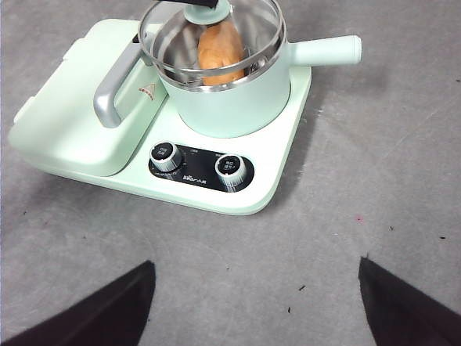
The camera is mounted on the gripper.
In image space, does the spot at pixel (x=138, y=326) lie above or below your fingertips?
below

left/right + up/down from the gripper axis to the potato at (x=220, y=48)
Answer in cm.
4.0 to the left; 7.3 up

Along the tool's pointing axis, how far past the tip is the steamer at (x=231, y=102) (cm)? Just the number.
28.9

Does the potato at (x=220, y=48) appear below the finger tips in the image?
no

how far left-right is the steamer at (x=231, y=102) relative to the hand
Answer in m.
0.028 to the left

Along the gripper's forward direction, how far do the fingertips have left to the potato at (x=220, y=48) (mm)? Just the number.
312

